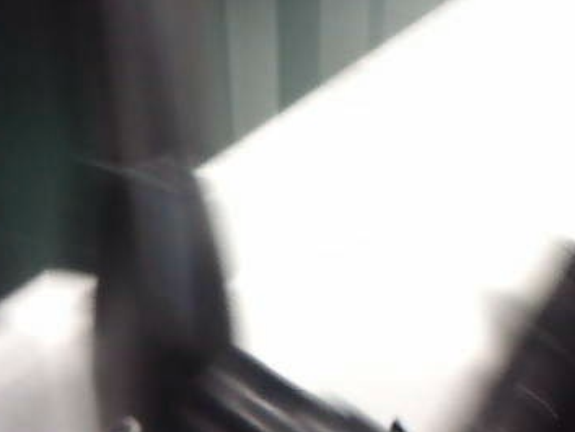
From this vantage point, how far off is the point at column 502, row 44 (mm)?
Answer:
510
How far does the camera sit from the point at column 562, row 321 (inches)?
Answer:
12.9
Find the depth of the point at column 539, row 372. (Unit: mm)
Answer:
301
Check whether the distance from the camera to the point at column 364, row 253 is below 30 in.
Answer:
yes
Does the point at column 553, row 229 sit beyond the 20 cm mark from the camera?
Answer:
yes
